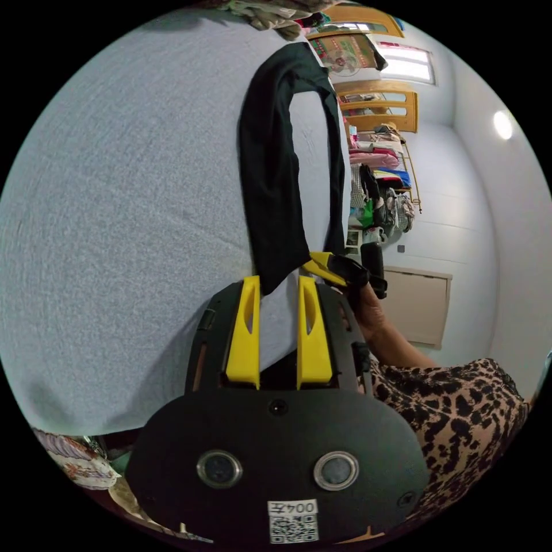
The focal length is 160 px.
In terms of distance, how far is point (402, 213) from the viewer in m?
2.135

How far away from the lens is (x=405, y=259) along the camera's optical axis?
2.567 meters

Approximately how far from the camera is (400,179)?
77.61 inches

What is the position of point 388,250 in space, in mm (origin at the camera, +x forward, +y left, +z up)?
(2767, -2174, 617)

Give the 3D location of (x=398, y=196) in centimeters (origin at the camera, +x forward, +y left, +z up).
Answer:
(212.6, -205.9, 145.9)

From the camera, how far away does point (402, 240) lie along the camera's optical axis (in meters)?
2.600

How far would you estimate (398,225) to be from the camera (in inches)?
90.31

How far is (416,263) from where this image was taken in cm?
243.9

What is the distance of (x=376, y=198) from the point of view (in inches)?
80.41

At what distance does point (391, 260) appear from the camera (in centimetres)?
273.2

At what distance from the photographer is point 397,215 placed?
2192 mm

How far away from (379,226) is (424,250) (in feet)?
3.636

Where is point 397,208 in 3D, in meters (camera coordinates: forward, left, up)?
(2.151, -1.996, 1.234)

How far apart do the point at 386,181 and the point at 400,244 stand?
1244 millimetres
